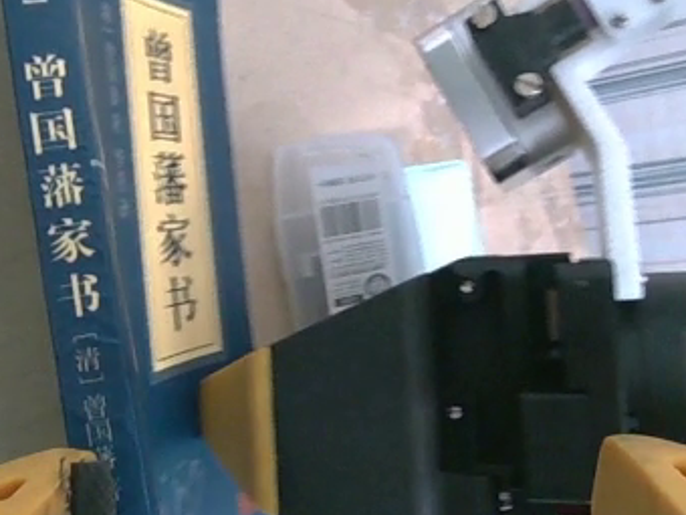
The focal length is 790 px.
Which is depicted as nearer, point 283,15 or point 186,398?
point 186,398

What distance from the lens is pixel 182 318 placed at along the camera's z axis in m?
0.16

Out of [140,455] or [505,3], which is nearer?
[140,455]

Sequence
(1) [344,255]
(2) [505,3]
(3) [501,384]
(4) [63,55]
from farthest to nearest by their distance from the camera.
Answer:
(2) [505,3], (1) [344,255], (3) [501,384], (4) [63,55]

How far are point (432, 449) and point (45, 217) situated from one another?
0.255 ft

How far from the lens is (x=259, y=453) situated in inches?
5.94

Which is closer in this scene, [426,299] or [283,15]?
[426,299]

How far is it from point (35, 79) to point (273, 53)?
147 mm

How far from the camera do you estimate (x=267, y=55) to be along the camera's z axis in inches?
9.96

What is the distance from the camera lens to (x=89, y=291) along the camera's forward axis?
0.395 feet

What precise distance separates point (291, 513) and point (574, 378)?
0.06 metres

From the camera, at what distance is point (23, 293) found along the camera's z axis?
17.1 centimetres

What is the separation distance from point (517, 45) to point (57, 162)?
91 millimetres

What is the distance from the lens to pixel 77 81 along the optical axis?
0.12 m

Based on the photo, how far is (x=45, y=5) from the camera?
0.12 m

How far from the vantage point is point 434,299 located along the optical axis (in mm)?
150

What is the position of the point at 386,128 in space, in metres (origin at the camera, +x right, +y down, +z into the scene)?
(0.017, -0.052, 0.316)

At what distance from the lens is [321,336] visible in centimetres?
15.2

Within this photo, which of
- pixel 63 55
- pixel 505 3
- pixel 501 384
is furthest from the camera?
pixel 505 3

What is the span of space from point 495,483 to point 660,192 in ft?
1.59

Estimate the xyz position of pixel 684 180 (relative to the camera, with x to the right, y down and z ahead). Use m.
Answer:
(0.245, -0.055, 0.563)

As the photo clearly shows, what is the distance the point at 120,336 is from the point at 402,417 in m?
0.05

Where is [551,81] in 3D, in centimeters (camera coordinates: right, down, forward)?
(4.1, -3.5, 15.5)
